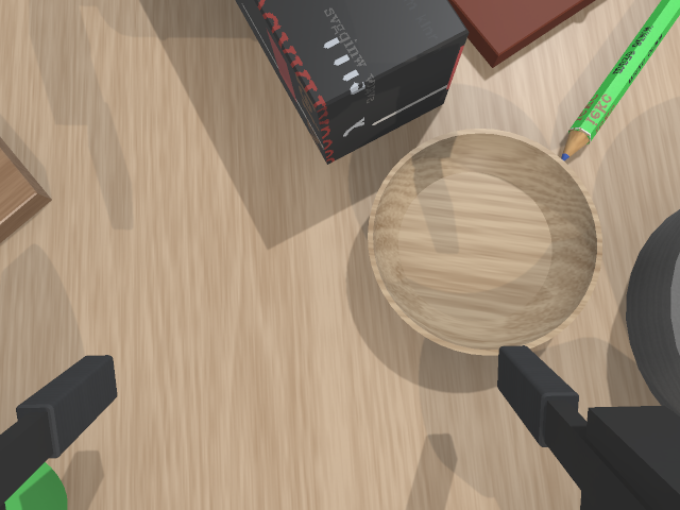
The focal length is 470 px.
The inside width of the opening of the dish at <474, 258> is 73 millimetres.
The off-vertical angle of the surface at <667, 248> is 0°.
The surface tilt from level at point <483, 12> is 0°.
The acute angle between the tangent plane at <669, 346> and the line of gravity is 0°.
